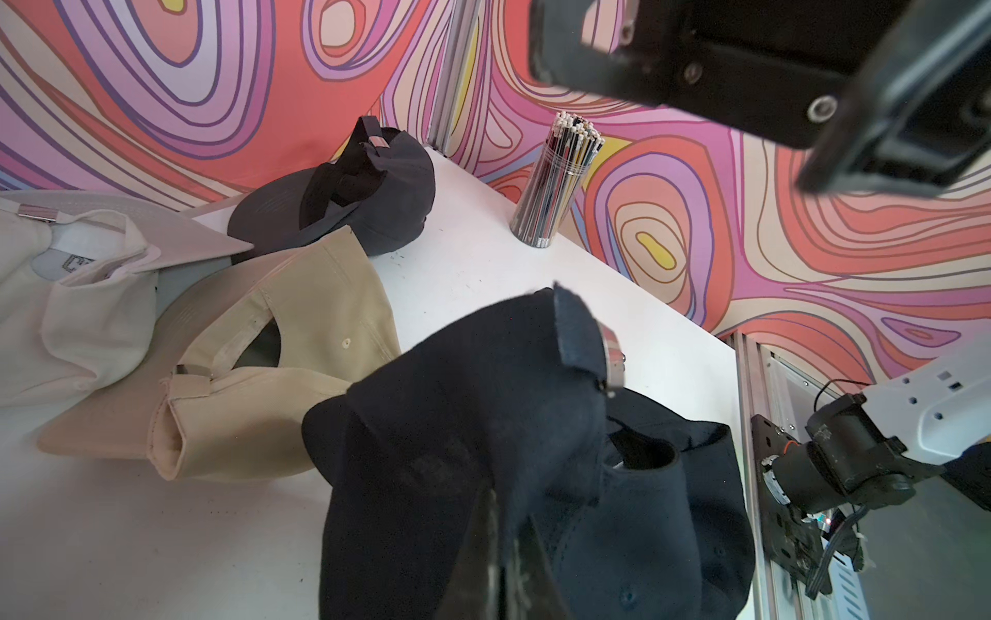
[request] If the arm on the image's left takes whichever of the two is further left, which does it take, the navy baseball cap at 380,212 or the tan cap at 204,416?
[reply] the tan cap
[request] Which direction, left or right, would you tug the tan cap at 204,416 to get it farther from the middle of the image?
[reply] left
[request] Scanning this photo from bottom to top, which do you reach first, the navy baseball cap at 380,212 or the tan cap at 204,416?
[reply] the tan cap
